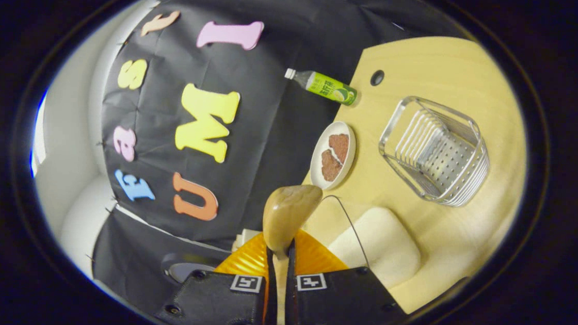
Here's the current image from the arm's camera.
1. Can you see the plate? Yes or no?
yes
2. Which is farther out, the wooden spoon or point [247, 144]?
point [247, 144]
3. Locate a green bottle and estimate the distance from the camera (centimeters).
[323, 85], 38 centimeters
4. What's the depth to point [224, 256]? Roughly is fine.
about 90 centimeters
